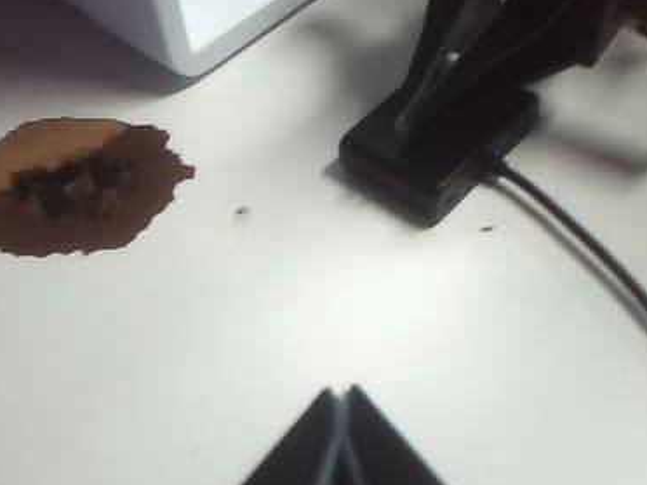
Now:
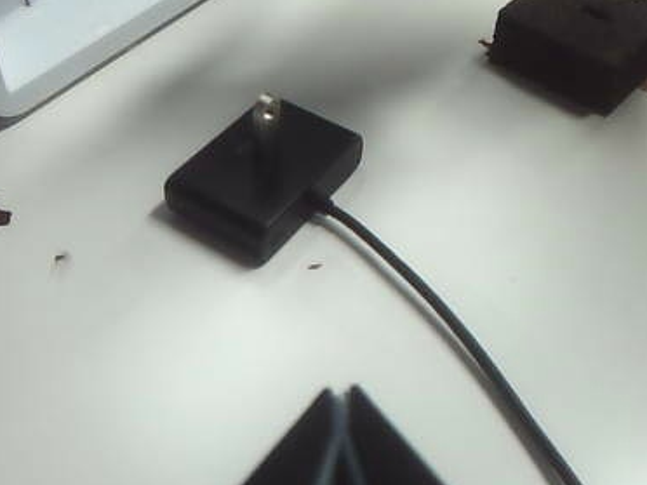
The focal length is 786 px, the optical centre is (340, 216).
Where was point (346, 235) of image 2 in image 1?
[520, 197]
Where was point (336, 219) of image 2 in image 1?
[509, 180]
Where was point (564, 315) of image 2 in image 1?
out of view
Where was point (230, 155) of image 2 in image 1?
[403, 114]
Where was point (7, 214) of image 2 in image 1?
[192, 169]
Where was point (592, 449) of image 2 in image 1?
out of view
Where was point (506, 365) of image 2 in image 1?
out of view
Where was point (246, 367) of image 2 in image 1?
[419, 325]
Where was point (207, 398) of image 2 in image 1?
[382, 353]
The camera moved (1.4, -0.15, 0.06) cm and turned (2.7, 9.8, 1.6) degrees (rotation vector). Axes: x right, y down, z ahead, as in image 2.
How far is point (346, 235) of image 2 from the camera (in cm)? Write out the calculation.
Same point in image 1: (520, 197)
Lens distortion: small
With the camera's turn undone = (520, 197) rotated by (-2.7, -9.8, -1.6) degrees = (382, 231)
Disparity in x = 382 - 346 = 36 px
Pixels from centre = 382 - 340 = 42 px
Depth = (focal length * move right - pixels from centre * move ahead) / disparity = (786 * 1.4 - 42 * 0.06) / 36 = (1100.4 - 2.52) / 36 = 1097.88 / 36 = 30.5 cm
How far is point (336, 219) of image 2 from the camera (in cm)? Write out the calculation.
Same point in image 1: (509, 180)
Lens distortion: small
With the camera's turn undone = (509, 180) rotated by (-2.7, -9.8, -1.6) degrees = (371, 215)
Disparity in x = 371 - 336 = 35 px
Pixels from centre = 371 - 340 = 31 px
Depth = (focal length * move right - pixels from centre * move ahead) / disparity = (786 * 1.4 - 31 * 0.06) / 35 = (1100.4 - 1.86) / 35 = 1098.54 / 35 = 31.4 cm
